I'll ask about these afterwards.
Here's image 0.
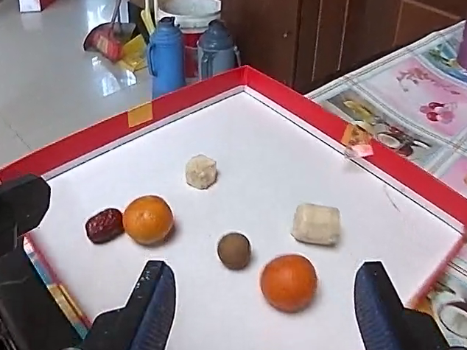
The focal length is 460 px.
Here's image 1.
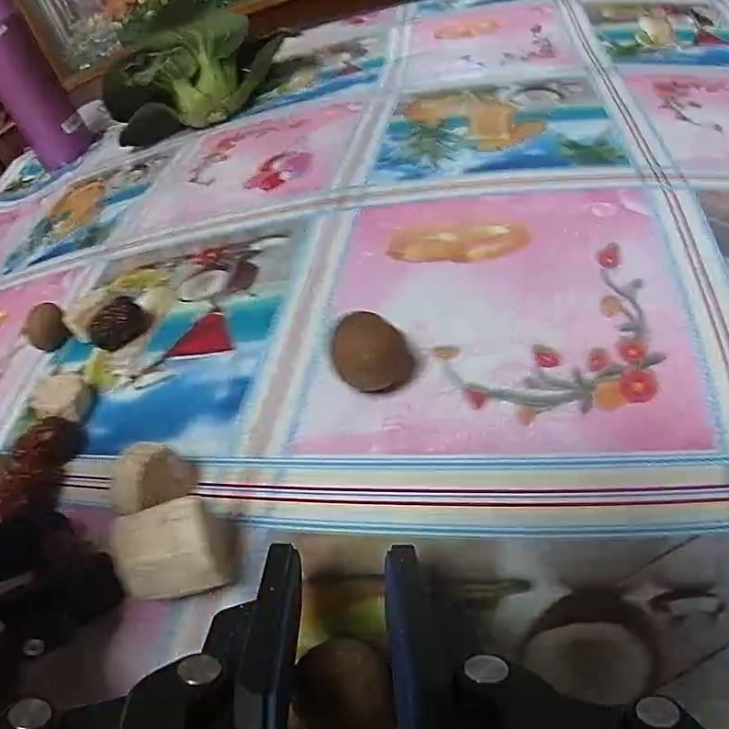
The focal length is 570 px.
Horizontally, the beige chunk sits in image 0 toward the right.
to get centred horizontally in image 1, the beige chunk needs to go right.
